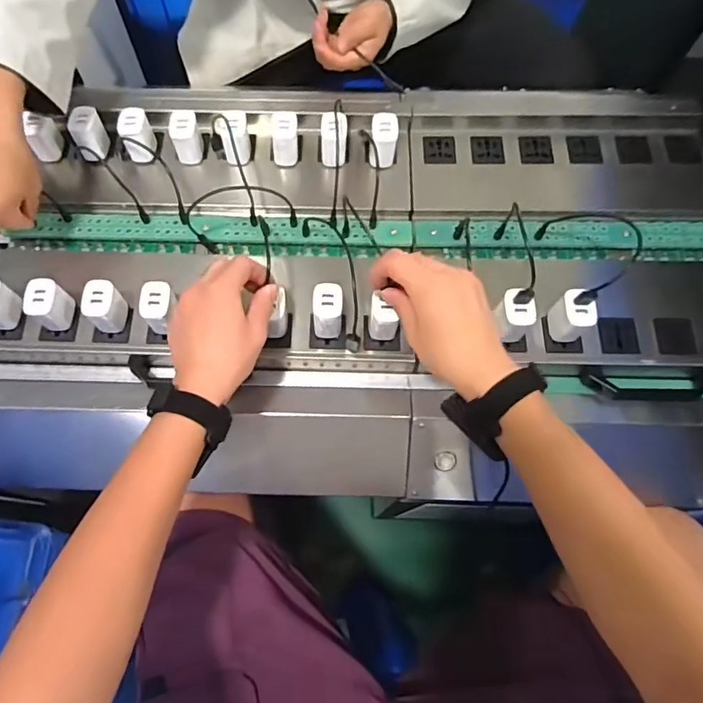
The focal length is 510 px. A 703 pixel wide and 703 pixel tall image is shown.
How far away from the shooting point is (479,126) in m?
0.661

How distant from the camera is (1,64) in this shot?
0.468m

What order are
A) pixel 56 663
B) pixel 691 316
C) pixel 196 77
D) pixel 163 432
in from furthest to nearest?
1. pixel 196 77
2. pixel 691 316
3. pixel 163 432
4. pixel 56 663

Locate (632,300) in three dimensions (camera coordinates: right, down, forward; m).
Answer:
(0.309, -0.056, 0.585)

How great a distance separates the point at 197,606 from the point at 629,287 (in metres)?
0.583

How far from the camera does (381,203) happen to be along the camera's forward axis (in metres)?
0.628

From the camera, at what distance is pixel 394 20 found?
69.5cm

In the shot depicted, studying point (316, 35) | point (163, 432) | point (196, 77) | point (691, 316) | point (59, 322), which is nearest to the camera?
point (163, 432)

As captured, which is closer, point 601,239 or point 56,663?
point 56,663

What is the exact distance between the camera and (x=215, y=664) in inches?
19.53

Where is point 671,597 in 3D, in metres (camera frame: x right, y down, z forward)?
(0.216, 0.167, 0.356)

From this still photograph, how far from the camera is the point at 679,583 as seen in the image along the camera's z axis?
1.174 feet

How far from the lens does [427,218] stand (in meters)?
0.623

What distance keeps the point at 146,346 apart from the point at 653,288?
570mm

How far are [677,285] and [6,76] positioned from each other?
0.734 metres

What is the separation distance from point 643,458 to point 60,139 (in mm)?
782

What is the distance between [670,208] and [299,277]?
0.461m

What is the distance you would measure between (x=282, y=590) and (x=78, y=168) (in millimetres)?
589

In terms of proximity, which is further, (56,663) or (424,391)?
(424,391)

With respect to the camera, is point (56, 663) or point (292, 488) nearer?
point (56, 663)

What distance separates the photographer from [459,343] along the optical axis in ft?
1.434

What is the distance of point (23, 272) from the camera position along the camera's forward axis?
1.790 feet

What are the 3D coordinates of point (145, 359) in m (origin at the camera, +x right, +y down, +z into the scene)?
(-0.229, 0.009, 0.548)
